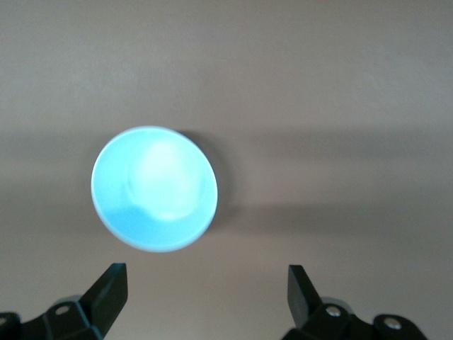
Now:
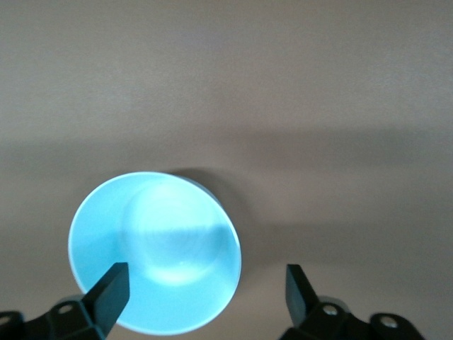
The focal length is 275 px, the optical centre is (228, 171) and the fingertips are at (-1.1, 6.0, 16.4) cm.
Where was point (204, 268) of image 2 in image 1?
[191, 207]
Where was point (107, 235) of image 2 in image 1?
[116, 182]
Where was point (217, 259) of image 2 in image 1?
[200, 200]
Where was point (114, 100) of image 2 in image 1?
[124, 76]
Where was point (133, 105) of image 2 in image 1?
[139, 80]
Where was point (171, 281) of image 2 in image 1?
[165, 217]
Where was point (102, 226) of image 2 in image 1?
[113, 174]
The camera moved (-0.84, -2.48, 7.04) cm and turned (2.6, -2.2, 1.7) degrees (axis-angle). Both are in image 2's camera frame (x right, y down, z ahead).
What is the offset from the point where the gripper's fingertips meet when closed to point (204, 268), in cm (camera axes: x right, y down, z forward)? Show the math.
Match in image 1: (191, 207)
Lens distortion: small
With the camera's turn undone = (191, 207) rotated by (-2.6, 2.2, -1.7) degrees = (203, 221)
Disparity in y = 221 - 268 = -47 px
Pixels from centre = 221 - 171 = 50 px
Depth = (focal length × move down - pixels from centre × move ahead) / disparity = (275 × (-2.48) - 50 × 7.04) / (-47) = (-682 - 352) / (-47) = -1034 / (-47) = 22.0 cm
Right of the camera = (x - centre x) × depth / focal length = (204 - 228) × 22.0 / 275 = -1.9 cm
Down from the camera = (y - centre y) × depth / focal length = (268 - 171) × 22.0 / 275 = 7.8 cm
From the fingertips = (right, down, depth) - fingertips = (-1.9, 7.8, 22.0) - (-1.1, 6.0, 16.4) = (-0.8, 1.8, 5.6) cm
Would closing now pinch that exact spot? no
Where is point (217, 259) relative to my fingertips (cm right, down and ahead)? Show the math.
Match in image 1: (200, 200)
Lens distortion: small
With the camera's turn undone = (200, 200) rotated by (-2.6, 2.2, -1.7) degrees = (212, 213)
Disparity in y = 213 - 259 = -46 px
Pixels from centre = 213 - 171 = 42 px
Depth = (focal length × move down - pixels from centre × move ahead) / disparity = (275 × (-2.48) - 42 × 7.04) / (-46) = (-682 - 295.68) / (-46) = -977.68 / (-46) = 21.3 cm
Right of the camera = (x - centre x) × depth / focal length = (217 - 228) × 21.3 / 275 = -0.9 cm
Down from the camera = (y - centre y) × depth / focal length = (259 - 171) × 21.3 / 275 = 6.8 cm
From the fingertips = (right, down, depth) - fingertips = (-0.9, 6.8, 21.3) - (-1.1, 6.0, 16.4) = (0.2, 0.8, 4.9) cm
Would closing now pinch that exact spot? no
